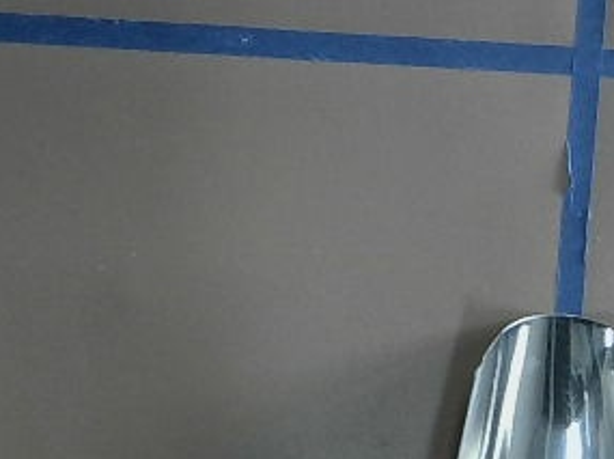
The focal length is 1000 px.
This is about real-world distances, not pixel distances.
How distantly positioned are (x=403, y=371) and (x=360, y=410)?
0.020 metres

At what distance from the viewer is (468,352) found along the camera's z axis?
1.153 ft

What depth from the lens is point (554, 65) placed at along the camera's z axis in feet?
1.106

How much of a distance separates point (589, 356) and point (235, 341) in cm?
12.2

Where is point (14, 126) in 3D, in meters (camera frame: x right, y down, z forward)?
(-0.098, -0.035, 0.345)

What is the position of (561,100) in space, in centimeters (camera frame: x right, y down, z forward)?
(8.8, -4.5, 33.9)

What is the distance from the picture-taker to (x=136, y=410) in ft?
1.172

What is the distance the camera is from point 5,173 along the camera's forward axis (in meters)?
0.347

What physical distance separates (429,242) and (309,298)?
0.152ft

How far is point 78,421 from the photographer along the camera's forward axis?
1.175 feet

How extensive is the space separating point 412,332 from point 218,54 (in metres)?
0.118

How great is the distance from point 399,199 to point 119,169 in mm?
96

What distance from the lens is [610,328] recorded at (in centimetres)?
34.2

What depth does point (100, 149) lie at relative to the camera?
0.345 metres

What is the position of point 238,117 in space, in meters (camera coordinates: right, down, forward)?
(-0.023, -0.038, 0.343)

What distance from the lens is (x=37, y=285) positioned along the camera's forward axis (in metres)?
0.352

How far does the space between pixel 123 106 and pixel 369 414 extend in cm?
13.7

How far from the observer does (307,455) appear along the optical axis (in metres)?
0.358
